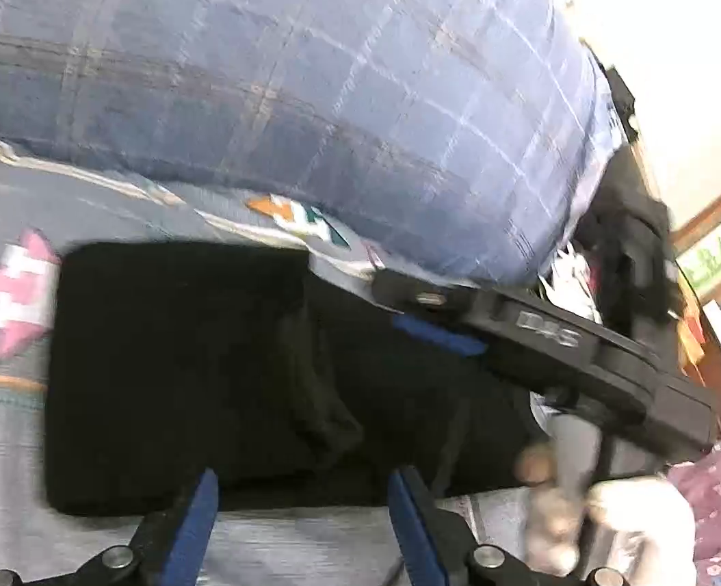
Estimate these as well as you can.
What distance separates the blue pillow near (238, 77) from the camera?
307 mm.
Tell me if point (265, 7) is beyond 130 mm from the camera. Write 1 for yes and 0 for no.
1
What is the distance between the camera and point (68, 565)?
104 mm.
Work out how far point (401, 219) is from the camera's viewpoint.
508 mm.
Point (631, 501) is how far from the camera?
135 mm.
